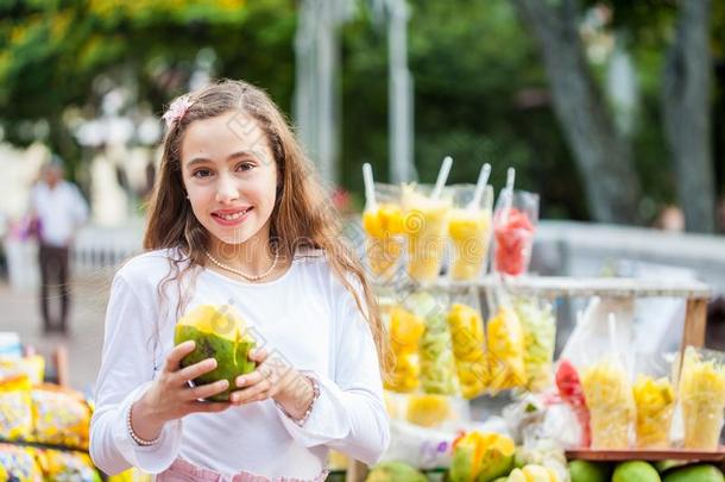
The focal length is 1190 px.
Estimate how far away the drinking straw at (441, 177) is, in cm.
397.9
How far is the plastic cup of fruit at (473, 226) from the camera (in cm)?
397.9
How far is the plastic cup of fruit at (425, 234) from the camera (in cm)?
396.9
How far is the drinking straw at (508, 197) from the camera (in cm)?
408.2
